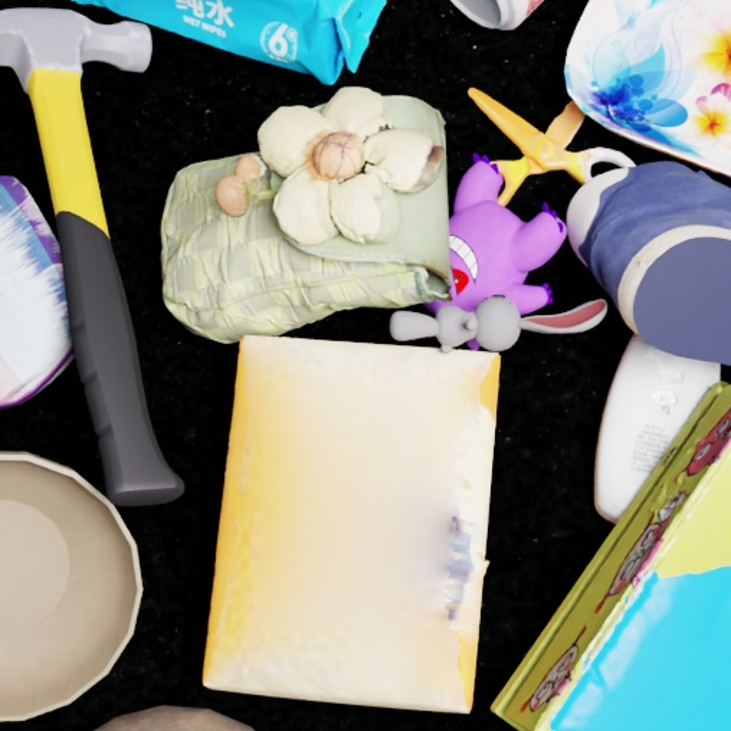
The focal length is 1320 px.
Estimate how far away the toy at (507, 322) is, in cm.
69.8
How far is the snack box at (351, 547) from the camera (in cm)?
72.1
